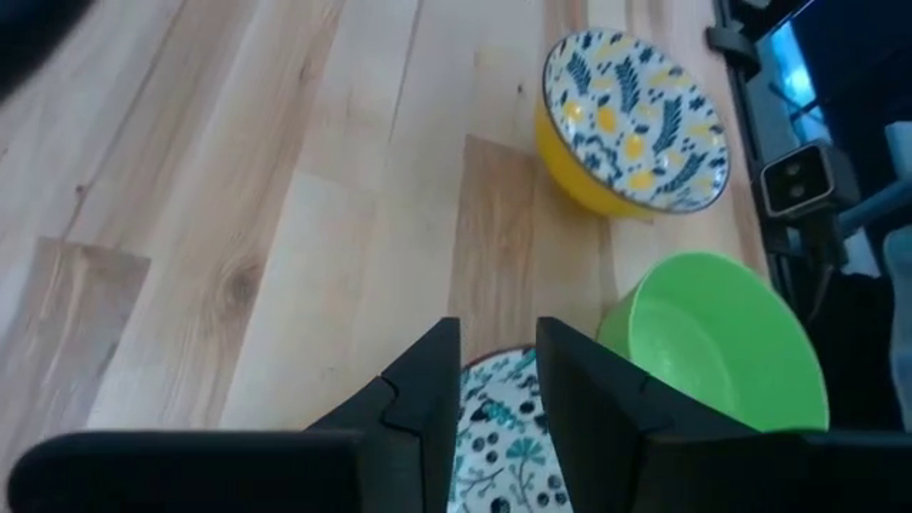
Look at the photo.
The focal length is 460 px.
<question>Suppose another picture is butted against this photo's left edge. Is the yellow lemon-patterned mini bowl near (629, 126) nearer that shared border than the opposite edge?</question>
<answer>no</answer>
<question>Which side should I shove the green bowl near (704, 328) from, right or left, so it slides out of the frame across the closer side edge?</question>
<answer>left</answer>
